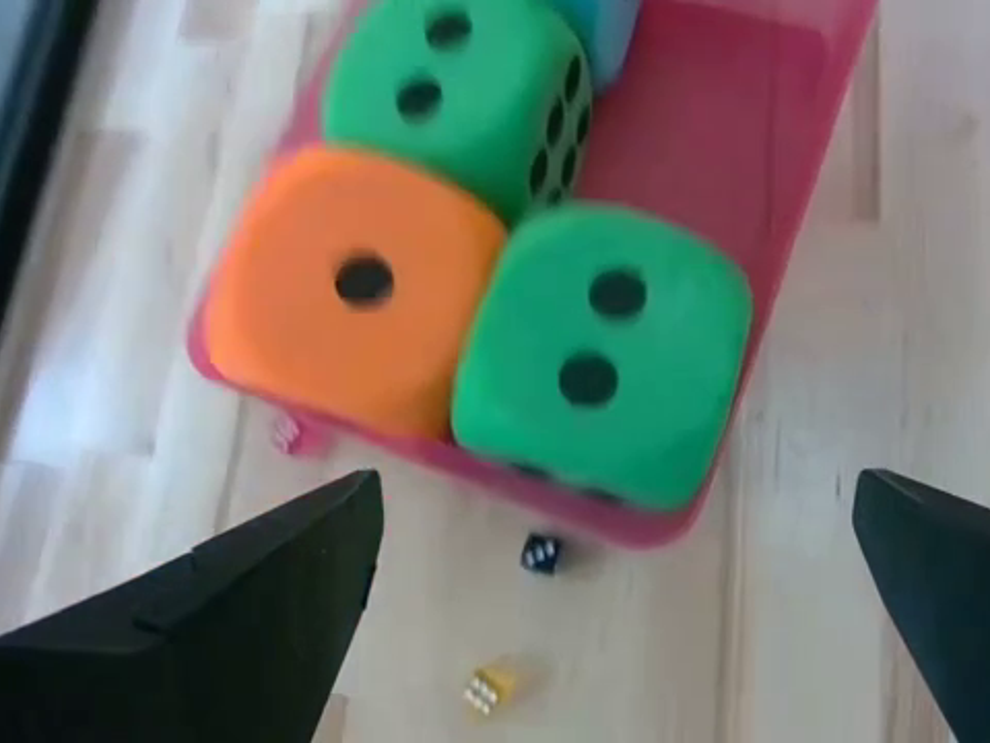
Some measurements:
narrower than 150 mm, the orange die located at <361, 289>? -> Yes
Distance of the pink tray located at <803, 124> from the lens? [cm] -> Around 28.6 cm
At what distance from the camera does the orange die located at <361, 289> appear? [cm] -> Around 20.2 cm
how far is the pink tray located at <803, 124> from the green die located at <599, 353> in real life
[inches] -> Around 6.6 in
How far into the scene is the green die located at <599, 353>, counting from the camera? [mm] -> Around 190 mm
